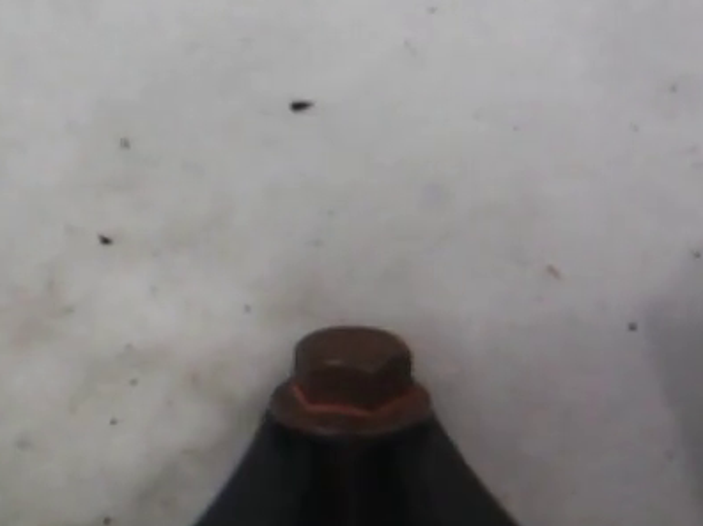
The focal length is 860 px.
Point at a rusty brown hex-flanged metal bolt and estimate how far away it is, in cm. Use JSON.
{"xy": [349, 378], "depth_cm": 10.5}
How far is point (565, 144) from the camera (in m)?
0.114
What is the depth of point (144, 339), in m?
0.113
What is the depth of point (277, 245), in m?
0.113
